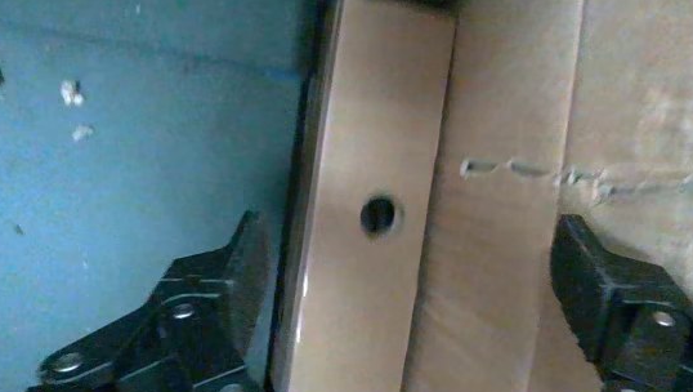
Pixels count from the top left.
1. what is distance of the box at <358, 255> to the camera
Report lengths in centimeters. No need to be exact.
22 cm.
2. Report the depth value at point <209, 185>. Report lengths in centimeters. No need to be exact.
Roughly 25 cm.
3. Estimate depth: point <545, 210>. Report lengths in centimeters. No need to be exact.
Roughly 16 cm.
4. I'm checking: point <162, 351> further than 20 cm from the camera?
No
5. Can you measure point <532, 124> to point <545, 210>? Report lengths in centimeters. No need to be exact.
About 3 cm, straight-line.
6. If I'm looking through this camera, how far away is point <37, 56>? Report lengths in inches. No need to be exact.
That's 9 in.
